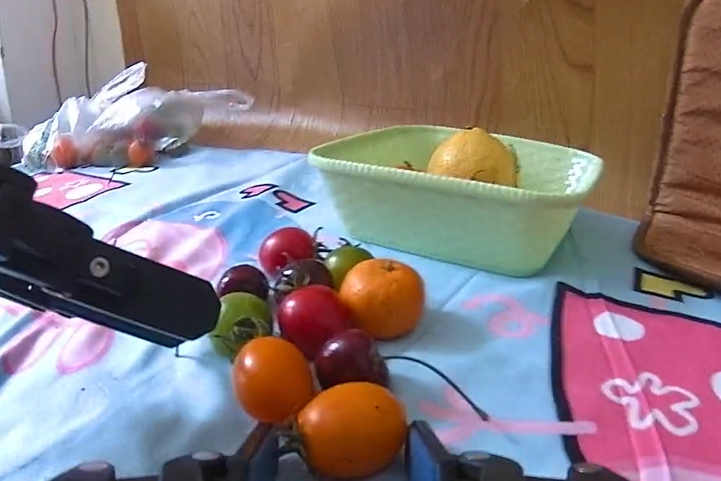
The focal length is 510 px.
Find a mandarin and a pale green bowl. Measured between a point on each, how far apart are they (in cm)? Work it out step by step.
Mandarin: at (383, 297), depth ≈ 21.3 cm
Pale green bowl: at (441, 216), depth ≈ 26.9 cm
Difference in the image plane ≈ 5.8 cm
Depth difference = 26.9 - 21.3 = 5.6 cm
Straight-line distance = sqrt(difference in the image plane^2 + depth difference^2) = sqrt(5.8^2 + 5.6^2) = 8.1 cm
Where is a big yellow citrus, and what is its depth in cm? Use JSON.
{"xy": [472, 158], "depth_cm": 32.0}
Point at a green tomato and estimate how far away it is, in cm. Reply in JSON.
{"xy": [242, 316], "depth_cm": 20.3}
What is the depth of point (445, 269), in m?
0.281
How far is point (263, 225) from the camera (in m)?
0.346
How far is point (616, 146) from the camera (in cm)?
38.9
